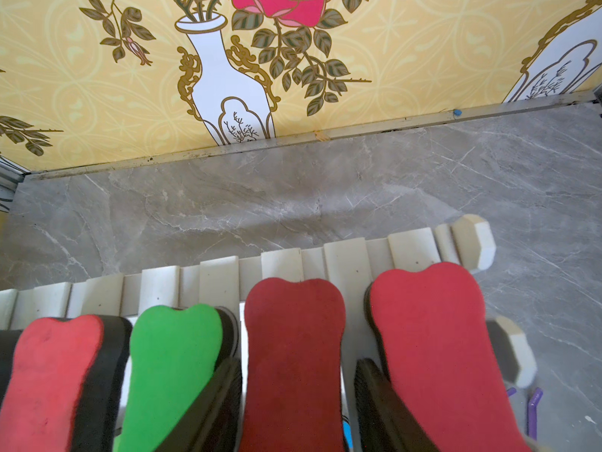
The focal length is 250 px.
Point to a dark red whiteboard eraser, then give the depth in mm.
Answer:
[292,337], 90 mm

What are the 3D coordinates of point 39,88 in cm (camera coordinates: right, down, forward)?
(-40.3, -19.7, 37.8)

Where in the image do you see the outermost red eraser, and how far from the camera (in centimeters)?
(429, 344), 8.6 centimeters

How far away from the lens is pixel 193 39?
13.41 inches

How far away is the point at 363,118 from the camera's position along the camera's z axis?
500mm

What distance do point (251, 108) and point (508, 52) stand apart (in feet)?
1.358

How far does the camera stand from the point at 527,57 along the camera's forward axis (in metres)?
0.412

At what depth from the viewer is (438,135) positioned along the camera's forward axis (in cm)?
46.8

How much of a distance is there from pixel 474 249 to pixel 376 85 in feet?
1.336

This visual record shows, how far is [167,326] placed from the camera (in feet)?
0.328

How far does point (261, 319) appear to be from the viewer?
9.4cm

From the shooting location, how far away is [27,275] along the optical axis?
0.447 metres

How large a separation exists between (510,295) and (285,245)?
33.0 centimetres

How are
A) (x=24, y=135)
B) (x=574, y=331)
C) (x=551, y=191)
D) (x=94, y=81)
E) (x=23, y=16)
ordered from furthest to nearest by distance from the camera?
(x=24, y=135)
(x=551, y=191)
(x=94, y=81)
(x=574, y=331)
(x=23, y=16)

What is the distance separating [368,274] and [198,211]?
1.349 feet

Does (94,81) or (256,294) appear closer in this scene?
(256,294)

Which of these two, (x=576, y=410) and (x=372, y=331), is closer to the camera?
(x=372, y=331)

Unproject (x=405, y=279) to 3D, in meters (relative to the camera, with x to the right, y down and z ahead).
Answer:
(0.039, 0.018, 0.095)

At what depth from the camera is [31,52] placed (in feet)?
1.096
